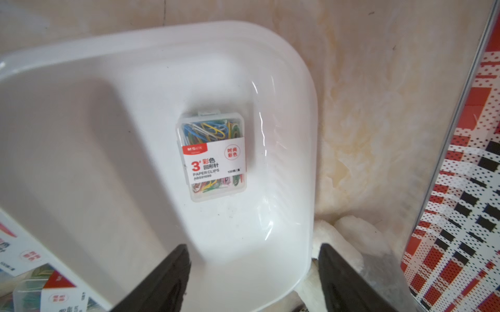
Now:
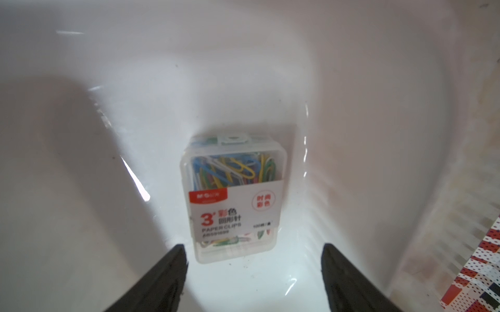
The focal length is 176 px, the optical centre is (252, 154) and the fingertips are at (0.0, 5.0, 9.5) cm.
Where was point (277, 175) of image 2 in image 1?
[240, 135]
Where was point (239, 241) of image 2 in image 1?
[220, 186]
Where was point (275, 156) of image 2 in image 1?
[238, 122]
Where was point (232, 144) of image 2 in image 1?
[208, 115]
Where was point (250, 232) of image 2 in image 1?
[226, 176]
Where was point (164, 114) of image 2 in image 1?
[161, 99]
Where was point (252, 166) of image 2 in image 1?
[223, 130]
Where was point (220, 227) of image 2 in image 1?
[205, 172]
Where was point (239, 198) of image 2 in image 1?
[215, 150]
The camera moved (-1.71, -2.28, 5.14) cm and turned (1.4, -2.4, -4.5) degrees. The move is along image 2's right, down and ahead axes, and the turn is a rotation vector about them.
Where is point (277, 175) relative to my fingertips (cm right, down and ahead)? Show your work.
Match in image 1: (240, 135)
Lens distortion: small
With the camera's turn undone = (240, 135) rotated by (-1.4, 2.4, 4.5) degrees = (249, 139)
Shift in y = 139 - 175 = -36 px
Pixels from centre = 139 - 154 = -15 px
Depth = (focal length · move down - pixels from centre · move ahead) / shift = (176 · (-2.28) - (-15) · 5.14) / (-36) = (-401.28 - (-77.1)) / (-36) = -324.18 / (-36) = 9.0 cm
Right of the camera = (x - centre x) · depth / focal length = (277 - 252) · 9.0 / 176 = 1.3 cm
Down from the camera = (y - centre y) · depth / focal length = (175 - 154) · 9.0 / 176 = 1.1 cm
Offset = (right, down, depth) - fingertips = (1.3, 1.1, 9.0) - (0.0, 5.0, 9.5) = (1.3, -3.9, -0.5) cm
If I closed now, would that point be between the fingertips? no
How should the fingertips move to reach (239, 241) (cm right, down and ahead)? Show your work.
Match in image 1: (220, 186)
Lens distortion: small
With the camera's turn undone = (220, 186) rotated by (-1.4, 2.4, 4.5) degrees = (225, 188)
Shift in y = 188 - 241 = -53 px
Pixels from centre = 188 - 154 = 34 px
Depth = (focal length · move down - pixels from centre · move ahead) / shift = (176 · (-2.28) - 34 · 5.14) / (-53) = (-401.28 - 174.76) / (-53) = -576.04 / (-53) = 10.9 cm
Right of the camera ≈ -0.8 cm
Down from the camera ≈ 5.1 cm
Offset = (right, down, depth) - fingertips = (-0.8, 5.1, 10.9) - (0.0, 5.0, 9.5) = (-0.8, 0.1, 1.4) cm
If I closed now, would that point be between the fingertips? maybe
